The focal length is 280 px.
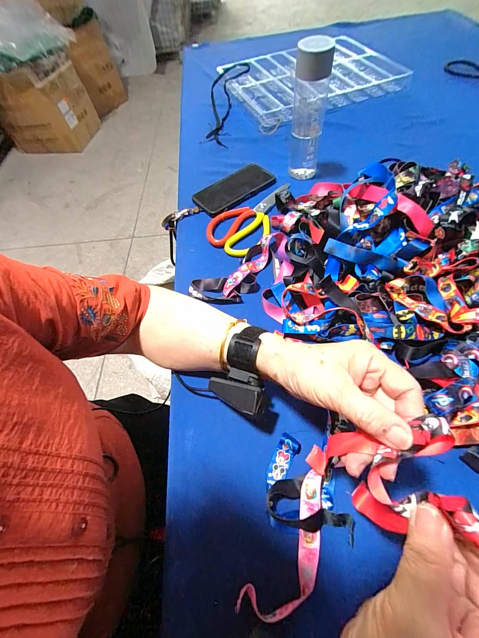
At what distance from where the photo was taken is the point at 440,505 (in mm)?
177

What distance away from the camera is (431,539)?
0.555 feet

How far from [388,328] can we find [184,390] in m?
0.27

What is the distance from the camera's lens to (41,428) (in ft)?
0.74

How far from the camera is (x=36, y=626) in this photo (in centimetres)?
18.2

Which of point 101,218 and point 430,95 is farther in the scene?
point 101,218

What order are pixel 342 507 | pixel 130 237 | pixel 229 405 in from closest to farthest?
pixel 342 507, pixel 229 405, pixel 130 237

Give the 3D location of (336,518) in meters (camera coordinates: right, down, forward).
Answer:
(0.095, 0.196, 0.270)

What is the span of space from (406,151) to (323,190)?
0.30m

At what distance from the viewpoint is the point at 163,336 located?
33.9 cm

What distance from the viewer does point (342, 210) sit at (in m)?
0.41

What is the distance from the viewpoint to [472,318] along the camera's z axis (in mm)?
330

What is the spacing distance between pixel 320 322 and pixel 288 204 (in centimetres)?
24.3

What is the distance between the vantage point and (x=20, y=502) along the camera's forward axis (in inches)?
8.09

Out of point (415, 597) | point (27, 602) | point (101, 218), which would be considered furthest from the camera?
point (101, 218)

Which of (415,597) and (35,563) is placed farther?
(35,563)

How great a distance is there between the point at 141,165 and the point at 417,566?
2448mm

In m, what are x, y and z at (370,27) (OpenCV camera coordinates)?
(0.488, -1.085, 1.025)

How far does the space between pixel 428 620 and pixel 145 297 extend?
0.36 m

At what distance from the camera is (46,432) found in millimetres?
230

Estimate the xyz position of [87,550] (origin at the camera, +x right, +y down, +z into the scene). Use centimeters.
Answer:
(-12.8, 19.5, 23.2)

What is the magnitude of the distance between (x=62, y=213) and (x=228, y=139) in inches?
63.79

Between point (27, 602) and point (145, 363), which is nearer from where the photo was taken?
point (27, 602)
